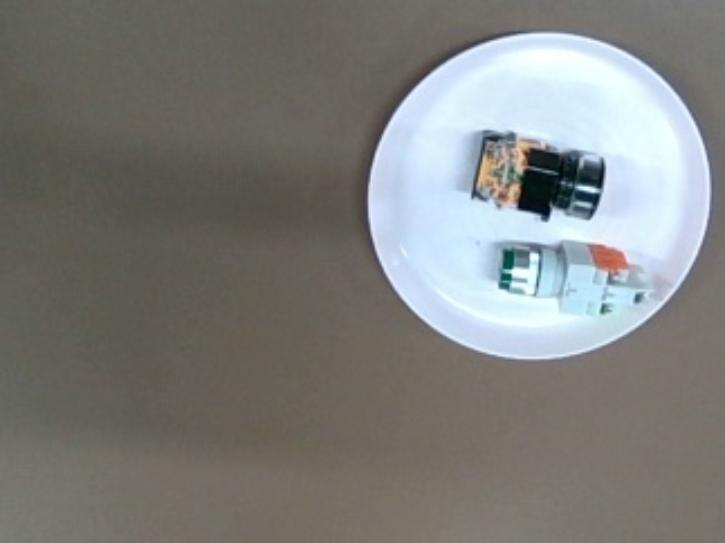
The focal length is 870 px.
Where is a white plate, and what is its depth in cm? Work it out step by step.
Position in the image: (569, 90)
Edges: (369, 196), (708, 196)
Apparent size = 708 - 369 = 339 px
Physical size ≈ 18.4 cm
Depth = focal length * physical size / apparent size = 870 * 18.4 / 339 = 47.2 cm
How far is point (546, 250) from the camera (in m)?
0.477
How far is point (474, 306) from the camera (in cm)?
50.3
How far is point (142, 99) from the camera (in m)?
0.466
